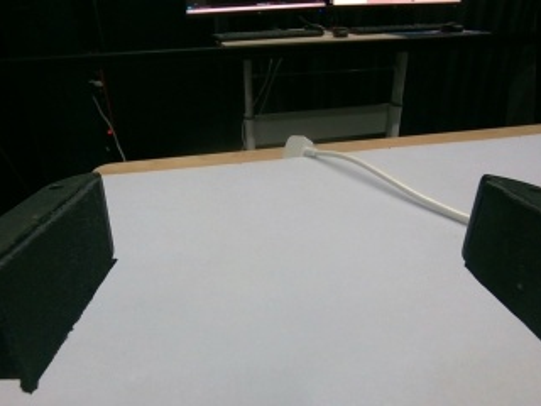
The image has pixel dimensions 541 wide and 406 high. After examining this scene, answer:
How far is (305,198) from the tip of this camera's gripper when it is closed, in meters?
0.268

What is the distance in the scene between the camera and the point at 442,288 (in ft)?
0.823

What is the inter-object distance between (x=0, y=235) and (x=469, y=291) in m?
0.262

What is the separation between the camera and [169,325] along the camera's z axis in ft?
0.734

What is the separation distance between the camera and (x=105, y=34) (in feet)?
4.847

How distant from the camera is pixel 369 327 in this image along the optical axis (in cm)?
22.0

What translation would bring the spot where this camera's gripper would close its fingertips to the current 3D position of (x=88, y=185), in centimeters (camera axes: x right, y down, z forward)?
(-5.1, -0.6, -2.5)

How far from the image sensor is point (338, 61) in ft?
6.599

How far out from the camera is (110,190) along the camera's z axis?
1.357ft

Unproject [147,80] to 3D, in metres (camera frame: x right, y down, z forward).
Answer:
(-0.619, -0.618, 1.830)

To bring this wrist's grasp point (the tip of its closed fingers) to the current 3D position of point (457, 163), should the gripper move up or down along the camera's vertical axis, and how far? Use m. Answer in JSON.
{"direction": "up", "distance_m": 0.052}

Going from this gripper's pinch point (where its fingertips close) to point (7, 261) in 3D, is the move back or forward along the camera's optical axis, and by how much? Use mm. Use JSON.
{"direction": "back", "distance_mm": 51}

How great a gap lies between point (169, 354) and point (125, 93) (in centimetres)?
189.1

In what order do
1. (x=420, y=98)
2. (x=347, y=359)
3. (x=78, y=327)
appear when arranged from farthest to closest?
(x=420, y=98), (x=78, y=327), (x=347, y=359)

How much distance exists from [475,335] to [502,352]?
0.015 m

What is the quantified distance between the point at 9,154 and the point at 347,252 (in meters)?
1.513

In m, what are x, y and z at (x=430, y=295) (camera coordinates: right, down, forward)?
(0.106, 0.061, 0.245)

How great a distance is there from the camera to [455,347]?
0.676ft

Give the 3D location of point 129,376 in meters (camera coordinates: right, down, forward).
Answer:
(-0.075, 0.092, 0.191)

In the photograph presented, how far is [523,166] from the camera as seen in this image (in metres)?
0.447

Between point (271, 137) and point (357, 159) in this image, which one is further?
point (271, 137)

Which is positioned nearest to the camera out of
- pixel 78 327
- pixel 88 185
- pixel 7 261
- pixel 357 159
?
pixel 7 261

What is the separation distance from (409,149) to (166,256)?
0.371 metres

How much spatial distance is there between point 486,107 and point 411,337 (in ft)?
7.558

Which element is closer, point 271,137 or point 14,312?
point 14,312

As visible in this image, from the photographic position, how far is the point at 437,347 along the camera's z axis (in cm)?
20.6

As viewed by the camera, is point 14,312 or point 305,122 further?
point 305,122
